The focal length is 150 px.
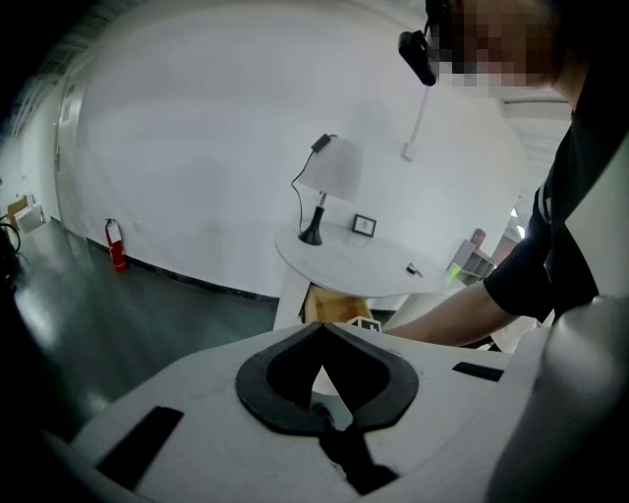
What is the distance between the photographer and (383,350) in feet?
0.209

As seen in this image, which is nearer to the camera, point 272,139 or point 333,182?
point 333,182

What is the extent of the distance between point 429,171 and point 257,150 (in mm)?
1063

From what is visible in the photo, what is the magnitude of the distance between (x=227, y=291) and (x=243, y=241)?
1.558 feet

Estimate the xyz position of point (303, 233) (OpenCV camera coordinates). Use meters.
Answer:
(-0.063, -0.065, 0.561)

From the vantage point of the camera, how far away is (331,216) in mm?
875

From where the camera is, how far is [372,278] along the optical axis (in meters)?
0.470

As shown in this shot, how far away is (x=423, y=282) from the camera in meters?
0.576

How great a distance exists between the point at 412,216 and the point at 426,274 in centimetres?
45.4

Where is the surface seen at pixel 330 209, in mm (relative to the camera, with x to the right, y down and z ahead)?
(65, -239, 856)

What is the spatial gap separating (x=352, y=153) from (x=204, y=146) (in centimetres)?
81.2

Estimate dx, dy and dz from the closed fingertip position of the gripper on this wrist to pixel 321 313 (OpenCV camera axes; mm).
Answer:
(1, 194, 439)

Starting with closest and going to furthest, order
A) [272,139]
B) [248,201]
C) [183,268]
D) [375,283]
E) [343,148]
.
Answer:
[343,148] → [375,283] → [272,139] → [248,201] → [183,268]

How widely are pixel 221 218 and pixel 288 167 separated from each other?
1.652 ft

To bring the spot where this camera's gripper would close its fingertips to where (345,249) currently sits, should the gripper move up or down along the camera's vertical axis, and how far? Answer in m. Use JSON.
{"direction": "up", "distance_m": 0.058}

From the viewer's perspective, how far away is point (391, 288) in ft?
1.477

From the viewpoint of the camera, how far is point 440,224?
98.1cm

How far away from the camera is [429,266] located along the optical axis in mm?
821

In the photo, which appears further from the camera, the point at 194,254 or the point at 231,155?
the point at 194,254

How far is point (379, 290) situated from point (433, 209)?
0.926 metres

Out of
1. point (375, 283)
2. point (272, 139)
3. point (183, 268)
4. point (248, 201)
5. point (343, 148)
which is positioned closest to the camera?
point (343, 148)

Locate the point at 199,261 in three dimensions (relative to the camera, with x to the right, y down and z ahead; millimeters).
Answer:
(-880, 85, 910)

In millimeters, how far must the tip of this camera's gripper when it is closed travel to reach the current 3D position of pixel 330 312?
490

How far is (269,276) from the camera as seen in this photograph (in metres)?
1.032

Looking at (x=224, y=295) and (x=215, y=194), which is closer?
(x=215, y=194)

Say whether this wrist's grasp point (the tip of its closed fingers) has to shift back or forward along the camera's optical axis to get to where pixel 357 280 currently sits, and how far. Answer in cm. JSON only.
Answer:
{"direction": "forward", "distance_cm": 32.1}

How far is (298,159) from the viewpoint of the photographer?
0.710 m
